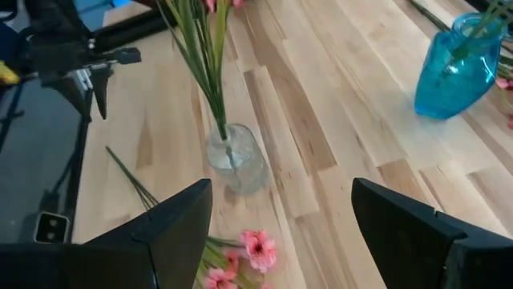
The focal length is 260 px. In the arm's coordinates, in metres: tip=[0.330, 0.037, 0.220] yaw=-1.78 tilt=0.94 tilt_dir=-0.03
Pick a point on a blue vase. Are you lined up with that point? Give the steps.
Blue vase: at (453, 68)
Where the gripper would land if lowered vertically: (317, 263)
Error right in the image ≈ 0.170 m
Error up in the image ≈ 0.177 m
Image right, in the arm's axes = (cos(yaw), sin(yaw)) = (cos(-1.78), sin(-1.78)) = (-0.208, -0.978)
Image up, in the arm's axes = (-sin(yaw), cos(yaw)) = (0.978, -0.208)
Move = error right · image right + error up · image up = 0.170 · (-0.208, -0.978) + 0.177 · (0.978, -0.208) = (0.138, -0.203) m
Target = tip + move = (0.330, 0.037) + (0.138, -0.203) = (0.468, -0.166) m
Distance to move = √(0.138² + (-0.203)²) = 0.245 m
Lined up (within 0.02 m)? 0.245 ≥ 0.02, so no
